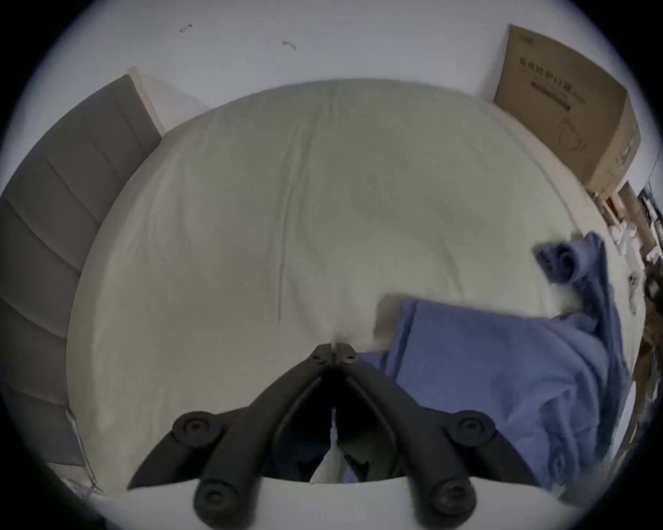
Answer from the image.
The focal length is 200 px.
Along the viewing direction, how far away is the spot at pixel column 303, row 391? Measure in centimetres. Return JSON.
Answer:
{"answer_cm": 6.8}
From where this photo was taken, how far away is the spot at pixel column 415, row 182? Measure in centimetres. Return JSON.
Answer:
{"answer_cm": 21.2}
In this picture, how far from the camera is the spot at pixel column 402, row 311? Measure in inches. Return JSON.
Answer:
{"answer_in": 5.6}
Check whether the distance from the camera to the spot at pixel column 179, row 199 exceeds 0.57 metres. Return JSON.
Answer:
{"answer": false}
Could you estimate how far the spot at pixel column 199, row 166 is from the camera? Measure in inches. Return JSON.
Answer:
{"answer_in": 10.8}
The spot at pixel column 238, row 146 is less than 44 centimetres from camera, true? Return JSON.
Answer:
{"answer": true}
